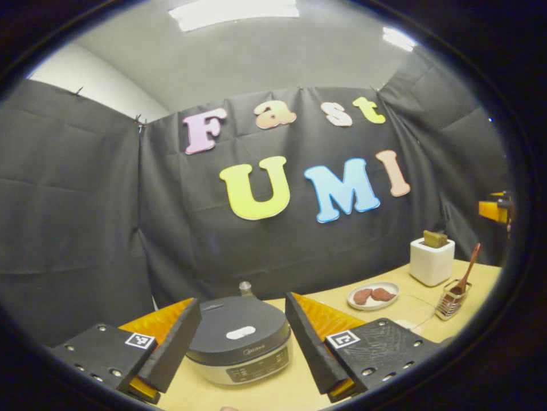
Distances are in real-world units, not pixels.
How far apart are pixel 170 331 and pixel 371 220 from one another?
988 millimetres

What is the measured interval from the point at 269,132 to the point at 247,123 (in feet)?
0.514

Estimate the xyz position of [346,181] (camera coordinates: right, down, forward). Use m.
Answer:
(0.386, -0.139, 0.893)

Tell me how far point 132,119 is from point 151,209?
2.823ft

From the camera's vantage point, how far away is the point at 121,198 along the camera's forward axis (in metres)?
0.718

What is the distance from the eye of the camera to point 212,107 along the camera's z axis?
3.312 feet

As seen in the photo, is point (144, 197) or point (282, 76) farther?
point (282, 76)

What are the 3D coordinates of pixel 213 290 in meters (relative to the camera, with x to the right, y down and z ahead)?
(-0.291, 0.493, 0.800)

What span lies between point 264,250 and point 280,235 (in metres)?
0.114

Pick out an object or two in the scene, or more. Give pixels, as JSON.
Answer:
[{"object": "desk", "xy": [276, 394]}, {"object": "rice cooker", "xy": [239, 348]}]

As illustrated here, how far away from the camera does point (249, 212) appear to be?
0.878 meters

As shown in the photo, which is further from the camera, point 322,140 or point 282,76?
point 282,76

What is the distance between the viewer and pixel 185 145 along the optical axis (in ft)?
3.139

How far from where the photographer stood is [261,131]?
963 mm

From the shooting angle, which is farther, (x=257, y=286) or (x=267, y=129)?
(x=267, y=129)

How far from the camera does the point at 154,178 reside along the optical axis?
2.882 feet

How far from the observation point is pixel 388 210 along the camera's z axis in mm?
871

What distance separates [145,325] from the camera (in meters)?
0.070
